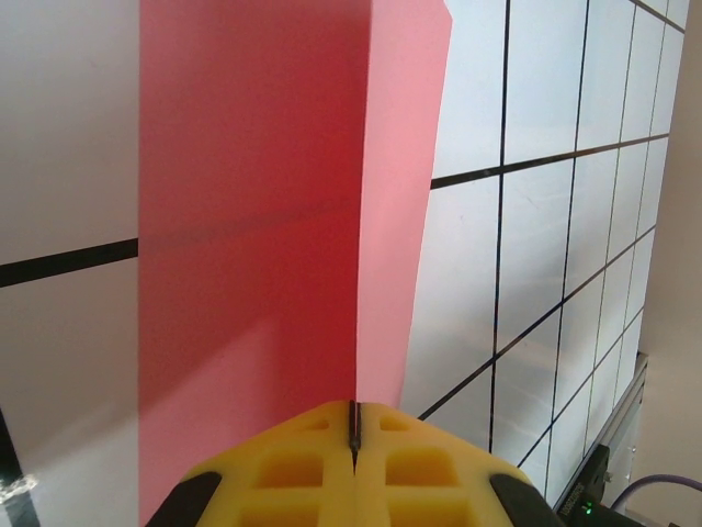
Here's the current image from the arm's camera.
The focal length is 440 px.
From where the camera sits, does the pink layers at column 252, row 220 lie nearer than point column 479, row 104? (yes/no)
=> yes
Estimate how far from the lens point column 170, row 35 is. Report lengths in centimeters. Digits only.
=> 9.0
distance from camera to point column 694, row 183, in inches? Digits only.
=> 20.0
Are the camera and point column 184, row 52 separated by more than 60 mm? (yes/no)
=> yes
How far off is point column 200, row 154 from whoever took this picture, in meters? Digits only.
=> 0.098
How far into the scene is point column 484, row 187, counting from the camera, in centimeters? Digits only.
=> 19.6
